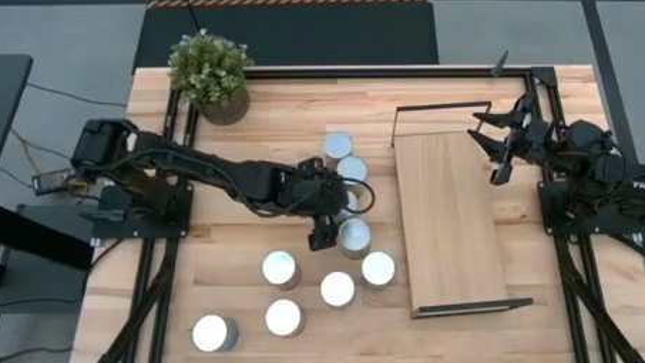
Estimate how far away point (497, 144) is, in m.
0.84
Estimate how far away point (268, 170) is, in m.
0.76
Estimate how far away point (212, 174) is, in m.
0.71
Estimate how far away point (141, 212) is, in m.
0.91
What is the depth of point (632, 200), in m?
0.87
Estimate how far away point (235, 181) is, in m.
0.72
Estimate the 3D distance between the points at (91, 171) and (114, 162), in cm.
4.6
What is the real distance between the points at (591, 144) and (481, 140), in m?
0.18
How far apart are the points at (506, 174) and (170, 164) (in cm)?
56.4
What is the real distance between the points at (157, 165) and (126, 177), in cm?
12.7
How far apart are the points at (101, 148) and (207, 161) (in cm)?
15.1
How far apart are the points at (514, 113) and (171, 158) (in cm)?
60.1
